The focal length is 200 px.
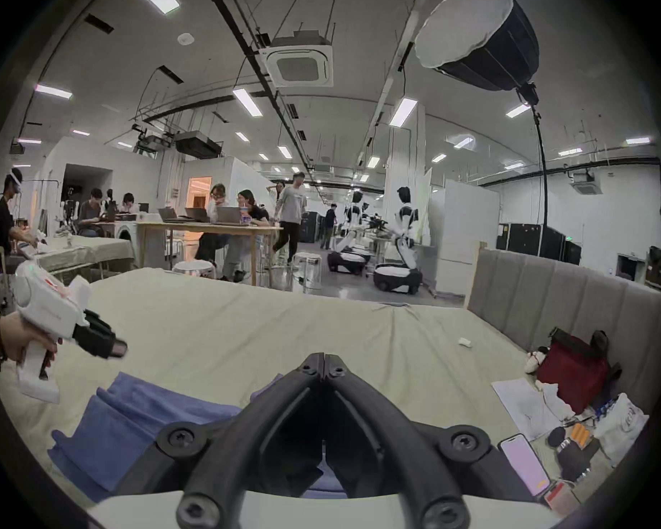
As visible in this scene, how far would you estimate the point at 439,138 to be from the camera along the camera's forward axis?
5.60m

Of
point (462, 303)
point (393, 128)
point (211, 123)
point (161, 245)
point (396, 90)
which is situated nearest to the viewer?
point (161, 245)

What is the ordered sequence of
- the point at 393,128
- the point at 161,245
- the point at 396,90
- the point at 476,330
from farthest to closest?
the point at 393,128
the point at 396,90
the point at 161,245
the point at 476,330

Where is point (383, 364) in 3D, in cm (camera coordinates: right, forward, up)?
(13.8, 48.3, -26.2)

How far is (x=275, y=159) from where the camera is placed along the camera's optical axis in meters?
8.02

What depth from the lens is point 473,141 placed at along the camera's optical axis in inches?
211.73

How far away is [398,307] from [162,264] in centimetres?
303.0

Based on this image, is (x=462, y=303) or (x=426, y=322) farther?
(x=462, y=303)

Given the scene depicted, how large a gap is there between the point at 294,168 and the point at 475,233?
7746 millimetres

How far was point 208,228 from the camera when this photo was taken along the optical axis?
1.67 metres

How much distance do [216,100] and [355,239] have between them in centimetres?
464.2

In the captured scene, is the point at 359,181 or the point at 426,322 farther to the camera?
the point at 359,181

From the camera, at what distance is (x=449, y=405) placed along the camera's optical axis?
0.33 metres

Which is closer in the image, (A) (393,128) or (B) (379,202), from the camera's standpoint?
(A) (393,128)

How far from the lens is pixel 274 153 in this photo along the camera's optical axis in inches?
307.15

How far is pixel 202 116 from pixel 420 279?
8.74 metres

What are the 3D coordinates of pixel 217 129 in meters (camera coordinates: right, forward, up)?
(-4.682, 6.451, 5.642)

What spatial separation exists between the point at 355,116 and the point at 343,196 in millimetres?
3352

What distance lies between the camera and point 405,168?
531.0 centimetres

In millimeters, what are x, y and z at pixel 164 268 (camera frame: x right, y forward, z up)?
(-2402, 2325, -52)

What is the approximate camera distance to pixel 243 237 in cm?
235.1

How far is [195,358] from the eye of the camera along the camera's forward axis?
0.39 m

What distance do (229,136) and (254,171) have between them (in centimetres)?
211.7
